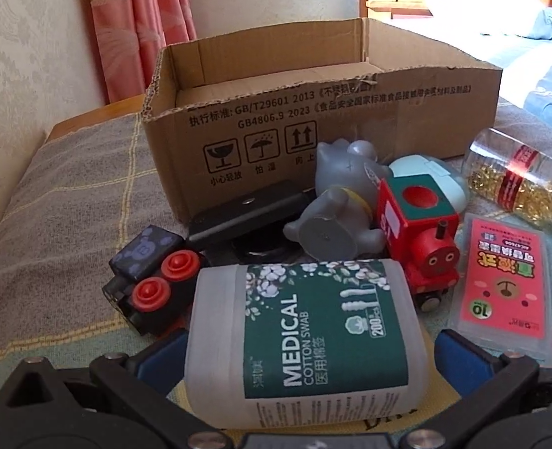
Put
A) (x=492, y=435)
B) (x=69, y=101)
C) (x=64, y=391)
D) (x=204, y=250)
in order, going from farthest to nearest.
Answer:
(x=69, y=101) > (x=204, y=250) > (x=64, y=391) > (x=492, y=435)

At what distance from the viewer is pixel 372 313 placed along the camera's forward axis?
0.416 ft

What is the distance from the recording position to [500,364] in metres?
0.089

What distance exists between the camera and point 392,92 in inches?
8.45

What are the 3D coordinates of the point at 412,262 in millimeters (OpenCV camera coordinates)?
(62, 17, 160)

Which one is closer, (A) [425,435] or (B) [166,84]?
(A) [425,435]

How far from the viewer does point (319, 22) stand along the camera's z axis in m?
0.401

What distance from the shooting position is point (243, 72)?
42.0cm

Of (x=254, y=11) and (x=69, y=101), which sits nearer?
(x=69, y=101)

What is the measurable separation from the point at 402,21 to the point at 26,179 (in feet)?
4.397

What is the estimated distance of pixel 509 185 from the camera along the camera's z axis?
199 mm

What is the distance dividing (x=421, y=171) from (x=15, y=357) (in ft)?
0.910

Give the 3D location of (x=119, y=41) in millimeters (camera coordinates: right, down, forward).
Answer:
(-374, -429, 740)

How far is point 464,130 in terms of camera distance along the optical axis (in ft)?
0.817

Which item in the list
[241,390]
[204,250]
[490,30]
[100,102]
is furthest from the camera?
[490,30]

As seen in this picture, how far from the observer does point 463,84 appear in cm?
22.2

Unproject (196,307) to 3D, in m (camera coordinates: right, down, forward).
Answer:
(-0.031, 0.031, 0.136)

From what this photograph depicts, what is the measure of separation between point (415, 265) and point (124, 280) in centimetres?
14.2

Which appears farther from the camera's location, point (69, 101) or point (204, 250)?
point (69, 101)

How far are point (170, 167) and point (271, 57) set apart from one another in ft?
0.897

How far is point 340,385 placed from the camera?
11.1cm

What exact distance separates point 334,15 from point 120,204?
1.449 metres

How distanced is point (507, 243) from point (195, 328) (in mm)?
172
